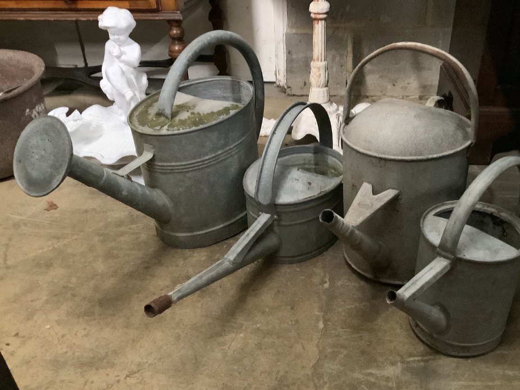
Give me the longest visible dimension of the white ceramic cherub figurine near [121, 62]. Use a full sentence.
Based on the photo, the length of the white ceramic cherub figurine near [121, 62] is estimated at 0.34 m.
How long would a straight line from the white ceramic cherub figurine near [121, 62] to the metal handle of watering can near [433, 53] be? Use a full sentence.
The white ceramic cherub figurine near [121, 62] and the metal handle of watering can near [433, 53] are 1.01 m apart.
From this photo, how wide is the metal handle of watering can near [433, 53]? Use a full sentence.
Width-wise, the metal handle of watering can near [433, 53] comes in at 0.26 m.
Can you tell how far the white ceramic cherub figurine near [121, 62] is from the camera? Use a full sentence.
The z-distance from the camera to the white ceramic cherub figurine near [121, 62] is 2.26 m.
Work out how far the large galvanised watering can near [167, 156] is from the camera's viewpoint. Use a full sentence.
The camera is separated from the large galvanised watering can near [167, 156] by 1.85 m.
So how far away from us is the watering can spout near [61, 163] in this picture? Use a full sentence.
Along the camera's viewing axis, the watering can spout near [61, 163] is 1.58 m out.
